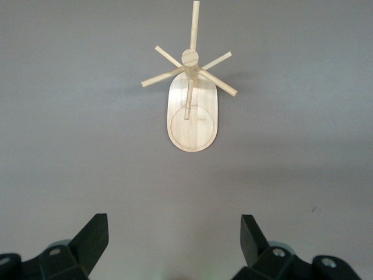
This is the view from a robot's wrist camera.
**Question:** Is the gripper to the left of the rack at [190, 87] in the image? Return a boolean.
**Answer:** True

**Question:** After going 10 centimeters forward, am I still short of the rack at [190, 87]? Return a boolean.
**Answer:** True

**Question:** End effector frame, image vertical: up or down toward the rack at [190, 87]?
**Answer:** Up.

